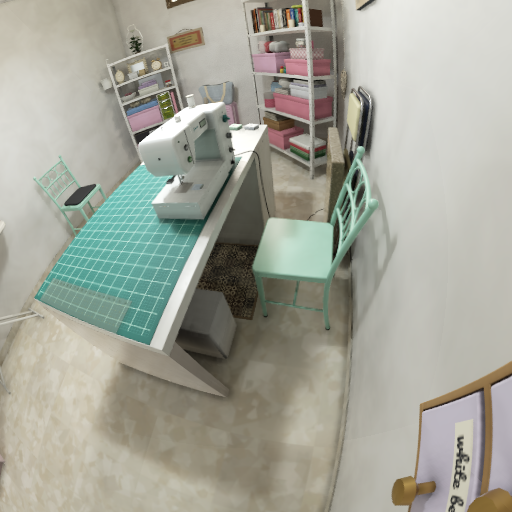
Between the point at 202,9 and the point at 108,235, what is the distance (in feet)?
9.32

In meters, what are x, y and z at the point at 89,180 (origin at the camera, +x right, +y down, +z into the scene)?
(-1.902, -0.862, 2.255)

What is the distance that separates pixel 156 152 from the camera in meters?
0.69

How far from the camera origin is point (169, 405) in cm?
106.6

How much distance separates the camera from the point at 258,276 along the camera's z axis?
1.06 meters

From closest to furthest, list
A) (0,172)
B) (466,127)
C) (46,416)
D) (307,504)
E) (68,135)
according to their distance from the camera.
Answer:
(466,127)
(307,504)
(46,416)
(0,172)
(68,135)

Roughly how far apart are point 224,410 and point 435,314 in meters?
1.06

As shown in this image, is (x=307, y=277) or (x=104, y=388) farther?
(x=104, y=388)

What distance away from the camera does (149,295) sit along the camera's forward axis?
65.1cm

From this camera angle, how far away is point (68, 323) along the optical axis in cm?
77.2

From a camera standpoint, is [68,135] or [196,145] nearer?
[196,145]

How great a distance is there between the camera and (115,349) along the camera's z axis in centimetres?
82.0

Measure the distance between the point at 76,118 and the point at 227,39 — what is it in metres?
1.90

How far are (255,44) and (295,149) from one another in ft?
4.55

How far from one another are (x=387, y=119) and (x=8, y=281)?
2.84 m

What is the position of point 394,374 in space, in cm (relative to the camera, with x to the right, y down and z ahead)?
(35.8, 30.6, 51.0)

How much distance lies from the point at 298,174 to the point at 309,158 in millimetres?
215

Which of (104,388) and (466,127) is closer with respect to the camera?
(466,127)

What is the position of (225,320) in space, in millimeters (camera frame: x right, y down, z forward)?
(-149, 315, 1161)

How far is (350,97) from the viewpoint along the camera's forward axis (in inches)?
41.74

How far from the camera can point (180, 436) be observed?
951 millimetres

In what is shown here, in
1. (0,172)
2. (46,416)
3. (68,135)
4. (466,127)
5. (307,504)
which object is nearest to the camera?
(466,127)

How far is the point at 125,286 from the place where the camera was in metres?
0.68
